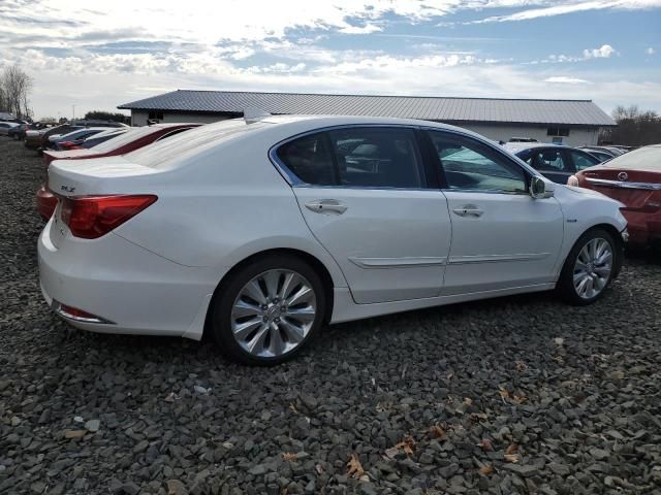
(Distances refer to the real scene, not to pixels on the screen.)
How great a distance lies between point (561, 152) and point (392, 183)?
7992 millimetres

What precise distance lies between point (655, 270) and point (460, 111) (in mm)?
48940

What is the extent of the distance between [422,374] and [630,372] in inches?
53.9

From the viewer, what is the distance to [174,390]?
321 centimetres

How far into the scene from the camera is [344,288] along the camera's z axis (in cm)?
369

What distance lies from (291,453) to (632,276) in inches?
192

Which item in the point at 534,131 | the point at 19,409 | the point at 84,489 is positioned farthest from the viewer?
the point at 534,131

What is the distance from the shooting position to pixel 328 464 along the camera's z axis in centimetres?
262

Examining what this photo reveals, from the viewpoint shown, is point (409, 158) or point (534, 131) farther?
point (534, 131)

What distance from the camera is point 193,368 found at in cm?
343

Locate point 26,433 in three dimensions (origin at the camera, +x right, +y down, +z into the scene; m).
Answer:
(-1.47, 0.90, 2.75)

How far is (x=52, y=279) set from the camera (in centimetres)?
323

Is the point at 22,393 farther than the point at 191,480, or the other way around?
the point at 22,393

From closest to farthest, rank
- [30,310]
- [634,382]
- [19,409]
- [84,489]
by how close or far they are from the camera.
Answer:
[84,489]
[19,409]
[634,382]
[30,310]

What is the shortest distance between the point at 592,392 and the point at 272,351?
1.93m

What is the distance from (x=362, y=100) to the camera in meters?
58.5

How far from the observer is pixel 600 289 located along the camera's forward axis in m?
5.08

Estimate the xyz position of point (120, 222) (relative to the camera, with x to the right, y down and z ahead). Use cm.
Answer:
(-111, -13, 303)

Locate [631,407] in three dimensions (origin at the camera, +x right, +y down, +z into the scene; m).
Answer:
(1.70, 0.91, 3.23)

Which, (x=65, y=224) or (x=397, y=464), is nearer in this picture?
(x=397, y=464)

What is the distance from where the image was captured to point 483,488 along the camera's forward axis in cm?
251

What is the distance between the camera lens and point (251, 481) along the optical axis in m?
2.50

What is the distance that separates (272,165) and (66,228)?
48.1 inches
